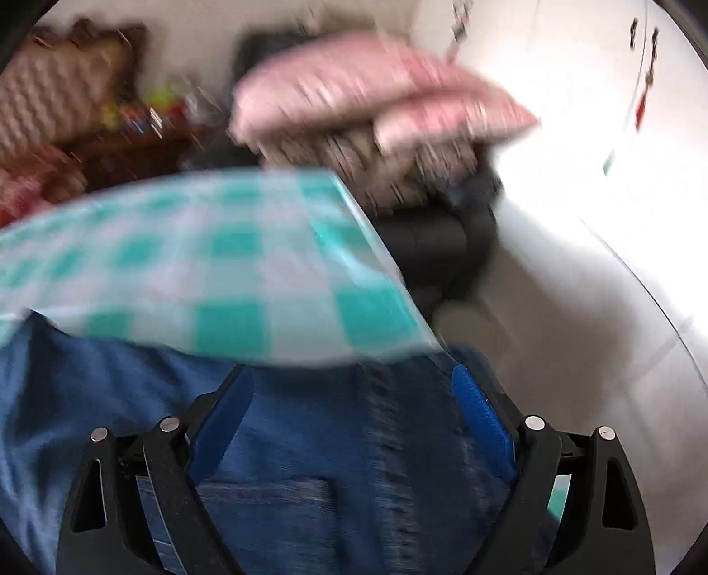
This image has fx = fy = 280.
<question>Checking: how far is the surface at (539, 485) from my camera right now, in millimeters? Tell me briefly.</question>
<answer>The distance from the camera to the surface at (539, 485) is 42mm.</answer>
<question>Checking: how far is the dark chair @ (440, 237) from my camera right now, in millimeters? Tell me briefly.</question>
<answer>The distance from the camera to the dark chair @ (440, 237) is 714mm.</answer>
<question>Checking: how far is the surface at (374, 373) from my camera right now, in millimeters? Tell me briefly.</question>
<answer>The distance from the camera to the surface at (374, 373) is 141mm.</answer>
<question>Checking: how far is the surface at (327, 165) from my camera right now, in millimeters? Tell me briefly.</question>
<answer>The distance from the camera to the surface at (327, 165) is 594mm.</answer>
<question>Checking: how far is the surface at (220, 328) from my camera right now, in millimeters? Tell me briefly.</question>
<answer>The distance from the camera to the surface at (220, 328) is 187mm.</answer>
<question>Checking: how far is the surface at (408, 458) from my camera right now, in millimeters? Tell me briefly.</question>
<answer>The distance from the camera to the surface at (408, 458) is 109mm.</answer>
